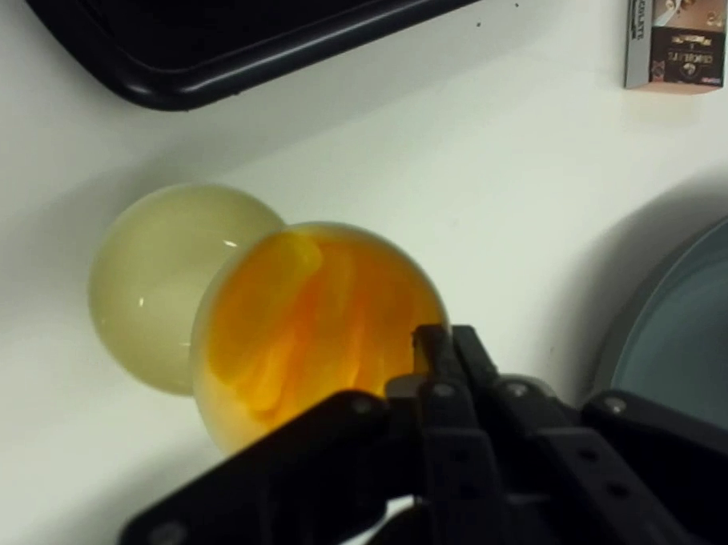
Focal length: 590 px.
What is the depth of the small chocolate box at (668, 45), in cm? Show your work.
Actual size ≈ 5.3 cm
Edge pixels: (626, 43), (726, 48)
Size in pixels = √((726 − 626)² + (48 − 43)²) = 100 px
Depth = focal length × actual size / size in pixels = 590 × 5.3 / 100 = 31.3 cm
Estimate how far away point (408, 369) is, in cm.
16.7
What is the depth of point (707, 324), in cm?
35.5
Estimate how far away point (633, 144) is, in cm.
32.4
